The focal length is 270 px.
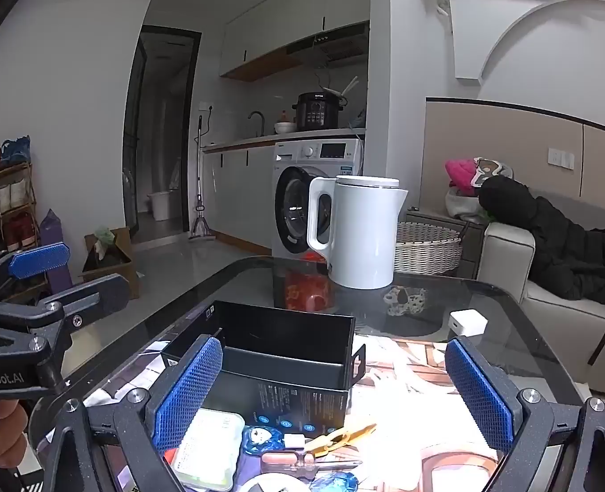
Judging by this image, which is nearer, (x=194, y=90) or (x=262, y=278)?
(x=262, y=278)

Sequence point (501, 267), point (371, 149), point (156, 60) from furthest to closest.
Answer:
point (156, 60) → point (371, 149) → point (501, 267)

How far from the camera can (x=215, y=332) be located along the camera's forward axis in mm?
326

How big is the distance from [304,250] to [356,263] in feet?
2.991

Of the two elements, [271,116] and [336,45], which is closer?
[336,45]

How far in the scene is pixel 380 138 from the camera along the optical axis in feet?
3.945

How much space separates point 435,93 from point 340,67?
816 mm

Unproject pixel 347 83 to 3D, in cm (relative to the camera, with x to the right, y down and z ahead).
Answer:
(31.3, -126.2, 182.1)

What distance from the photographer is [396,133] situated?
1.230m

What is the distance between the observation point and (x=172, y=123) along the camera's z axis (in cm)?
325.6

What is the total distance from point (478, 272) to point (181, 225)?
9.654 ft

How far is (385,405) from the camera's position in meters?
0.246

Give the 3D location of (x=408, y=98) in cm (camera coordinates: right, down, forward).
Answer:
(55.0, -82.0, 125.3)

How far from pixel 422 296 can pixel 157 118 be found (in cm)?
396.7

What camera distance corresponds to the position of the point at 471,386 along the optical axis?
71 mm

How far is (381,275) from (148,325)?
1.503 feet

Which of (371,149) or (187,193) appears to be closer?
(371,149)

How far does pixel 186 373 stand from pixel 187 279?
1.736 metres

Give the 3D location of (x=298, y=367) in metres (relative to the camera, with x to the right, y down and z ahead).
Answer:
(-0.008, 0.147, 0.309)

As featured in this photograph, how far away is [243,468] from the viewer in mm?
173

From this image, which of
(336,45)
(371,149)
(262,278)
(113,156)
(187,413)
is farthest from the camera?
(336,45)

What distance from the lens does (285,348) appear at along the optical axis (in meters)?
0.321

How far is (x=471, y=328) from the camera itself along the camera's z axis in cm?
35.5
